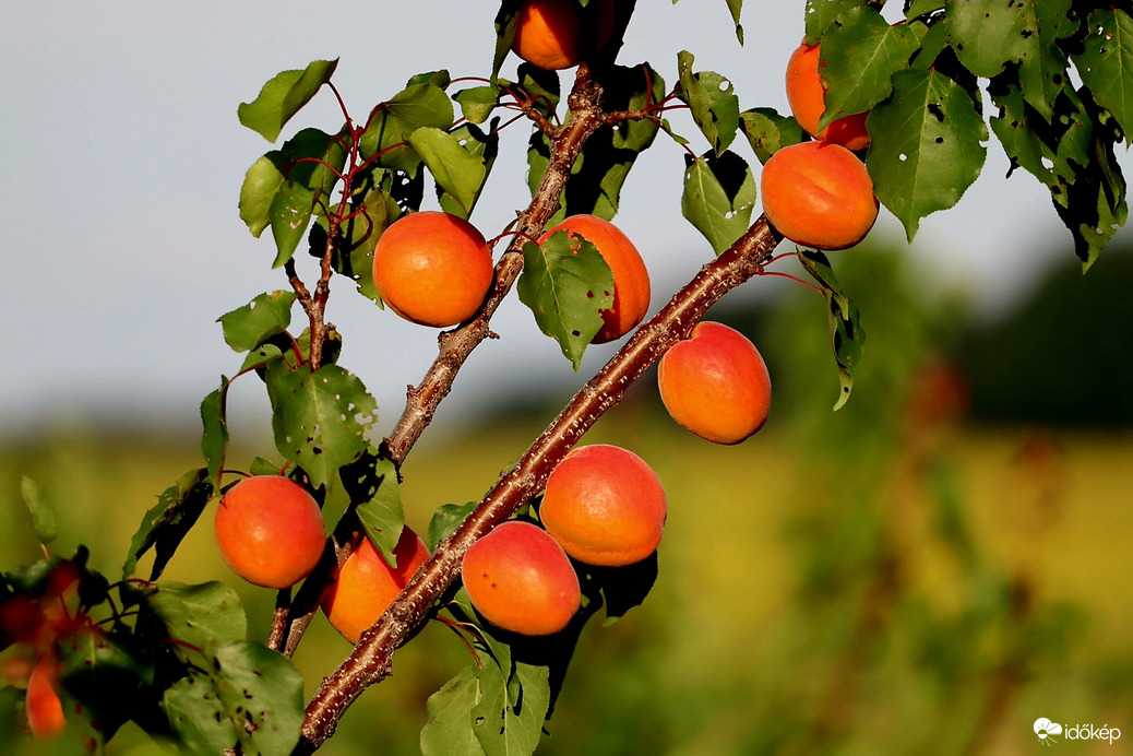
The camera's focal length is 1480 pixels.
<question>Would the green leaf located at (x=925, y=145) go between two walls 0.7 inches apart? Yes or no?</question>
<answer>No.</answer>
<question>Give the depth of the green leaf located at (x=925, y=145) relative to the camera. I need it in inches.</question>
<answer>The distance between the lens and the green leaf located at (x=925, y=145) is 20.9 inches.</answer>
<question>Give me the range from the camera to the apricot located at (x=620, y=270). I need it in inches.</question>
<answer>The apricot located at (x=620, y=270) is at a depth of 22.6 inches.</answer>
